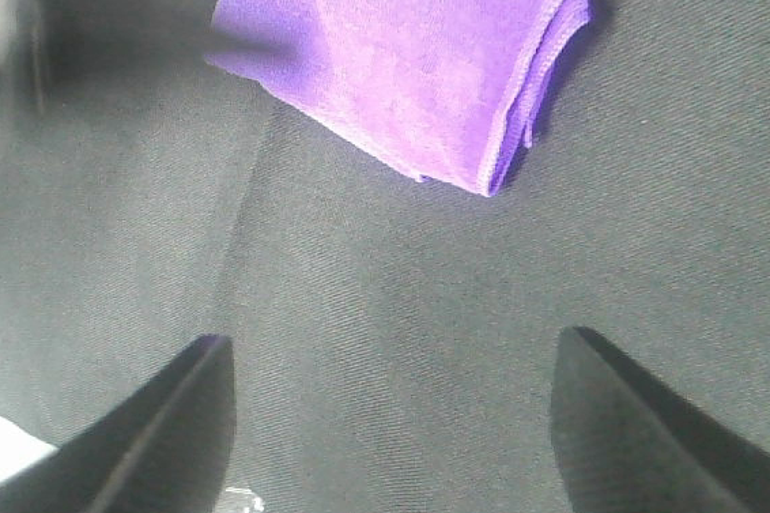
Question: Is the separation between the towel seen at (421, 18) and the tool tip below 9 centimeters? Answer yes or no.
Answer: No

